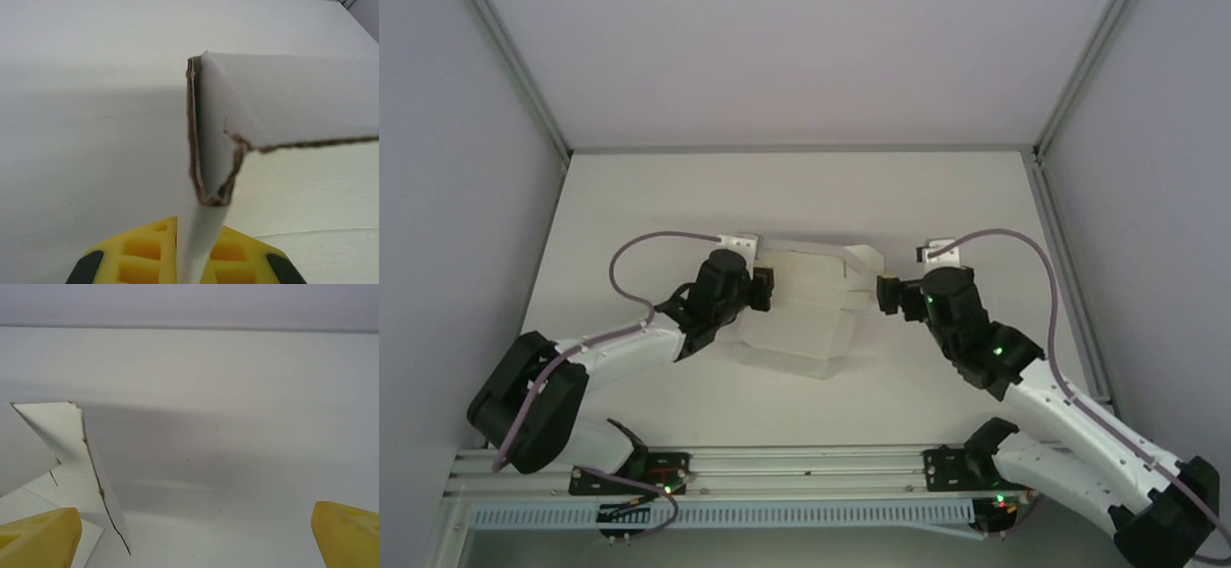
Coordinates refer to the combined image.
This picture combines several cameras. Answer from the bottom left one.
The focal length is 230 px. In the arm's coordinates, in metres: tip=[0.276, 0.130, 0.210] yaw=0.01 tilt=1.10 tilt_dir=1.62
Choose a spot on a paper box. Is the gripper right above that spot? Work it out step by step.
Paper box: at (60, 435)
Spot straight below the gripper: (207, 566)
Offset right in the picture ≈ -0.086 m
Offset up in the picture ≈ 0.056 m
Picture right, in the arm's axes = (cos(yaw), sin(yaw)) = (cos(0.01), sin(0.01)) = (1.000, 0.010)
Picture up, in the arm's axes = (-sin(yaw), cos(yaw)) = (-0.010, 1.000)
Move = offset right × picture right + offset up × picture up = -0.086 × (1.000, 0.010) + 0.056 × (-0.010, 1.000) = (-0.087, 0.055) m
Goal = tip + move = (0.276, 0.130) + (-0.087, 0.055) = (0.189, 0.185) m
Length of the move = √((-0.087)² + 0.055²) = 0.103 m
Lined up (within 0.02 m)? 0.103 ≥ 0.02, so no
